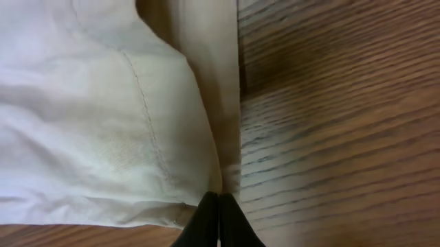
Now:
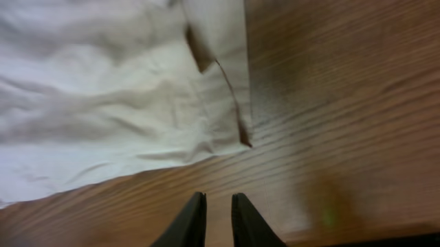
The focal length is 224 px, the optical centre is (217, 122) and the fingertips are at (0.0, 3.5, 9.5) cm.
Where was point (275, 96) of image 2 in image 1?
[281, 98]
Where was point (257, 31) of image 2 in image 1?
out of view
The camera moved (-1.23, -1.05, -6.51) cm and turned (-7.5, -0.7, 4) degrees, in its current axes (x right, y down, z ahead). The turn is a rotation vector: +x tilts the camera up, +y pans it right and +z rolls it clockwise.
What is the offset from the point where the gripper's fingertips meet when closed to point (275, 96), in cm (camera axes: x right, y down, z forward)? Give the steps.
In image 1: (281, 98)
Lens distortion: small
Without the rotation = (281, 98) rotated by (7.5, 0.7, -4) degrees = (283, 63)
Shift in y = 63 - 96 = -33 px
Pixels from centre = 63 - 122 = -59 px
Depth = (focal length * move down - pixels from centre * move ahead) / shift = (224 * (-1.05) - (-59) * (-6.51)) / (-33) = (-235.2 - 384.09) / (-33) = -619.29 / (-33) = 18.8 cm
Right of the camera = (x - centre x) * depth / focal length = (275 - 217) * 18.8 / 224 = 4.9 cm
Down from the camera = (y - centre y) * depth / focal length = (96 - 122) * 18.8 / 224 = -2.2 cm
Offset = (right, down, depth) - fingertips = (4.9, -2.2, 18.8) - (0.0, 3.5, 9.5) = (4.9, -5.7, 9.3) cm
Between the fingers? no
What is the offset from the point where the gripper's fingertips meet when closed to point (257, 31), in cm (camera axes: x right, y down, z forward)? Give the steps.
In image 1: out of view, so can't triangulate
Depth ~ 16.3 cm
Right of the camera = (x - centre x) * depth / focal length = (257 - 217) * 16.3 / 224 = 2.9 cm
Down from the camera = (y - centre y) * depth / focal length = (31 - 122) * 16.3 / 224 = -6.6 cm
Offset = (right, down, depth) - fingertips = (2.9, -6.6, 16.3) - (0.0, 3.5, 9.5) = (2.9, -10.1, 6.8) cm
Between the fingers? no
